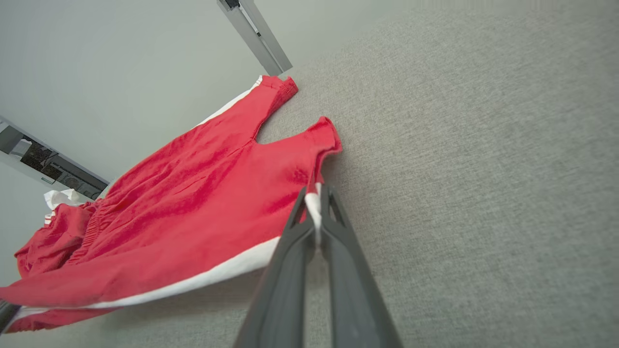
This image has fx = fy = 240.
Comparing point 526,106 and point 74,290, the smaller distance from the camera belongs to point 526,106.
Seen from the camera, point 387,100 lies at a depth of 205 millimetres.
Between point 386,178 and point 510,327, the greater distance from the camera belongs to point 386,178.
The real-world distance between point 450,81 and point 387,100 is approximately 49 millimetres.
The camera is separated from point 450,81 by 183 millimetres.
The z-distance from the camera to point 418,146 is 163 millimetres.
The 3D distance between point 418,146 and point 74,290 comes to 287 millimetres.
